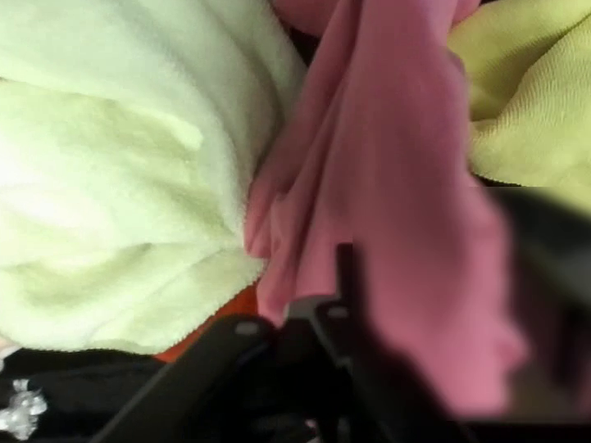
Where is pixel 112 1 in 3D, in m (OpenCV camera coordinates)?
(-0.065, -0.079, 0.216)

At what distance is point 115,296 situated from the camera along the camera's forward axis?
0.847 ft

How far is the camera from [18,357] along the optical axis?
345 mm

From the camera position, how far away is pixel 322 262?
19.6cm

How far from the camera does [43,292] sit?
0.266 m

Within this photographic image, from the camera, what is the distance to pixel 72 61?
8.82 inches

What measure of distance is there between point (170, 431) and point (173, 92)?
158 millimetres

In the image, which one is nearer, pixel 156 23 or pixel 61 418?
pixel 156 23

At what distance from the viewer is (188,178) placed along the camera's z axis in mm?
239

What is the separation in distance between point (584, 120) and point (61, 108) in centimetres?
22.2

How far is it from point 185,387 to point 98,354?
27.0 centimetres

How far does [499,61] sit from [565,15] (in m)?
0.034

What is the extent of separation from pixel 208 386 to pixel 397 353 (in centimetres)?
3.2

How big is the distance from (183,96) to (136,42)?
0.024m

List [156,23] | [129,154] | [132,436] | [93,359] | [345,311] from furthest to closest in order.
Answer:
[93,359]
[129,154]
[156,23]
[345,311]
[132,436]

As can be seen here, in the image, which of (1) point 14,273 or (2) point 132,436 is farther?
(1) point 14,273

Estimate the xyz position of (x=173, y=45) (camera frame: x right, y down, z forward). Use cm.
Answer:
(-4.4, -6.4, 21.8)

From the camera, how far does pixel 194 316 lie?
25.7 centimetres

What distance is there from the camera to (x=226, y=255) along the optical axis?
0.819ft

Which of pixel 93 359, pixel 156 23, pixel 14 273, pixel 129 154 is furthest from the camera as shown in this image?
pixel 93 359

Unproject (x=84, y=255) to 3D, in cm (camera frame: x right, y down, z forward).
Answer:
(-9.1, 1.5, 26.5)

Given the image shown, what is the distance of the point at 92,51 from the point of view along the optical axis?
8.65 inches

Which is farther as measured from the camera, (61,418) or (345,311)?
(61,418)
